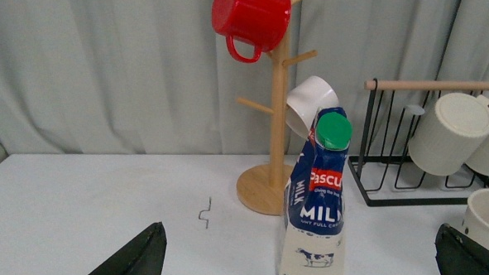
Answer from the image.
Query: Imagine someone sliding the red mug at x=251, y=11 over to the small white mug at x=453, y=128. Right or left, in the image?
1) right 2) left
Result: 1
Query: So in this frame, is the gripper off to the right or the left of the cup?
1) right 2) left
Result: 2
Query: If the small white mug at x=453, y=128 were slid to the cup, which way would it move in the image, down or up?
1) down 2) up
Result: 1
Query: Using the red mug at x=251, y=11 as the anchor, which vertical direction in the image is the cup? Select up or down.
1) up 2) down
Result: 2
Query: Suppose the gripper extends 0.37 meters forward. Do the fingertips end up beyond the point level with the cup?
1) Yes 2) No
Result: 1
